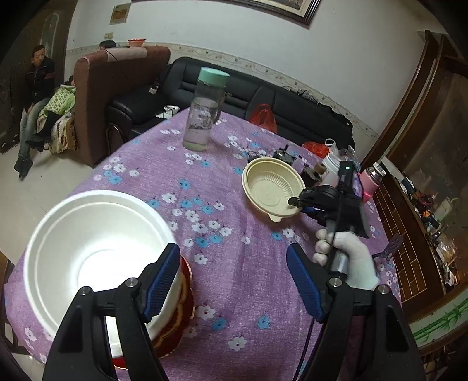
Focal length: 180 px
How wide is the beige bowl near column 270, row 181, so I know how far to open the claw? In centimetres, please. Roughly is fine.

The beige bowl near column 270, row 181: about 15 centimetres.

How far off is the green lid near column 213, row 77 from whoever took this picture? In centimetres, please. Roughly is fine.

32 centimetres, roughly.

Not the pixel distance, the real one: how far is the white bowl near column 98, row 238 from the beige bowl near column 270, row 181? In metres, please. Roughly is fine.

Roughly 0.35 metres.

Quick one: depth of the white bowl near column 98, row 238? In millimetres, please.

The camera is 150 millimetres from the white bowl near column 98, row 238.

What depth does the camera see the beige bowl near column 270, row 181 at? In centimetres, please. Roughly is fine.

The camera is 41 centimetres from the beige bowl near column 270, row 181.

